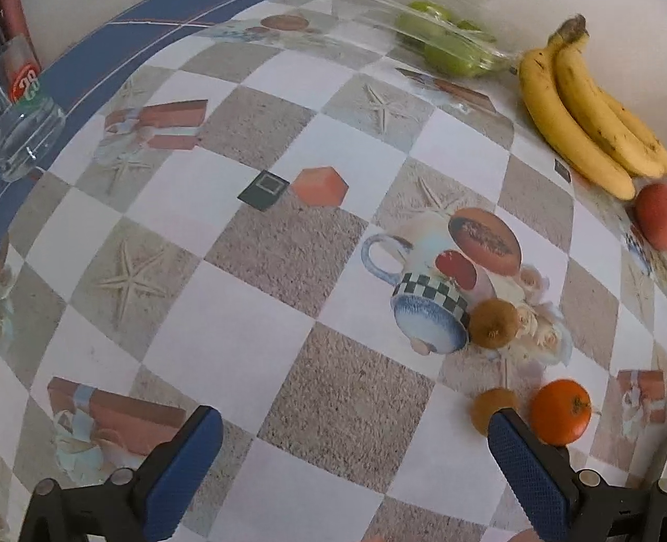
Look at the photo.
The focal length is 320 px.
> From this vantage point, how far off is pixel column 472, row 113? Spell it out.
Twenty-two centimetres
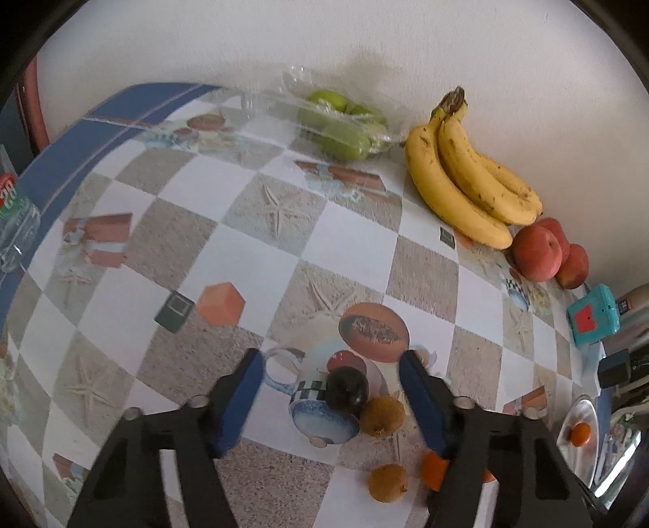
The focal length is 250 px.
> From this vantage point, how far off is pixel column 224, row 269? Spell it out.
Sixteen centimetres
